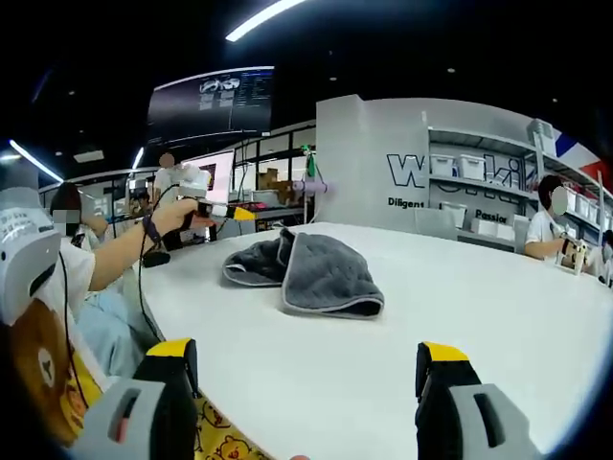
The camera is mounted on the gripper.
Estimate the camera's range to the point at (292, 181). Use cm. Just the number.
259.4

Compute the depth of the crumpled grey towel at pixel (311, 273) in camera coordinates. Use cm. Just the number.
33.1

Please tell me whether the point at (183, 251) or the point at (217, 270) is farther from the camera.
point at (183, 251)

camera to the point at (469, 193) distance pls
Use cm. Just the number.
183.1

